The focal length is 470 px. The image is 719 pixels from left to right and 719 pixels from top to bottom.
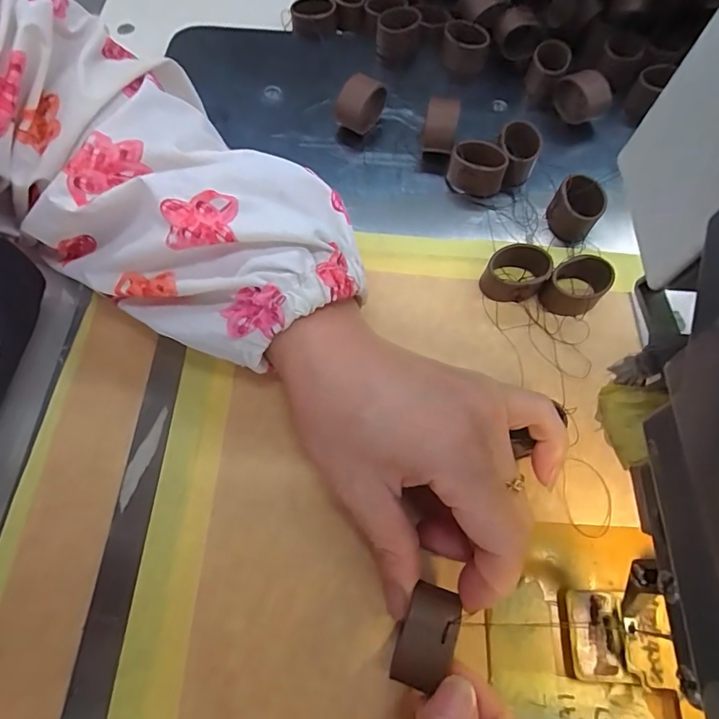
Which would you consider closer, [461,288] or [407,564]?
[407,564]

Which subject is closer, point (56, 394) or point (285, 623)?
point (285, 623)

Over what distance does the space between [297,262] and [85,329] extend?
122 millimetres

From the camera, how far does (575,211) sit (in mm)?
243

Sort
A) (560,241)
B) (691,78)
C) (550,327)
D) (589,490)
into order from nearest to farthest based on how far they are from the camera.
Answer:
1. (691,78)
2. (589,490)
3. (550,327)
4. (560,241)

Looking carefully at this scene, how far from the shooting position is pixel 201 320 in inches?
7.11

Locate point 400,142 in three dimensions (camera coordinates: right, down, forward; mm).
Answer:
(25, -135, 290)

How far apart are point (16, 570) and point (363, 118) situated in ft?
0.933

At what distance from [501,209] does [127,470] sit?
233 millimetres

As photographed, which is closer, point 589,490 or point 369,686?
point 369,686

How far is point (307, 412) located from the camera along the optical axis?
172 mm

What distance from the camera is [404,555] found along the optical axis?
0.557 feet

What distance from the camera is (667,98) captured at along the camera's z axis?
110mm

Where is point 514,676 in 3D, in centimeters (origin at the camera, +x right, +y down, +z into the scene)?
(5.7, 11.8, 17.3)

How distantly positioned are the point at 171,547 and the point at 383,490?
0.296 ft

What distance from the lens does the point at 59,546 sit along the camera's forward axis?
187 millimetres

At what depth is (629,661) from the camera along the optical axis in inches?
6.55

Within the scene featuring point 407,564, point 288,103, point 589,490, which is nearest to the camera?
point 407,564

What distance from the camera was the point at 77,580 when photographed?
7.16 inches

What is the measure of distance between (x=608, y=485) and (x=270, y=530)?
14.8cm

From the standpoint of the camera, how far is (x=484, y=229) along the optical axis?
266mm

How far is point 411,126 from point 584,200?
4.54 inches

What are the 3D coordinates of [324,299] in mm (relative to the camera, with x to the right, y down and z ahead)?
(-13, -23, 178)
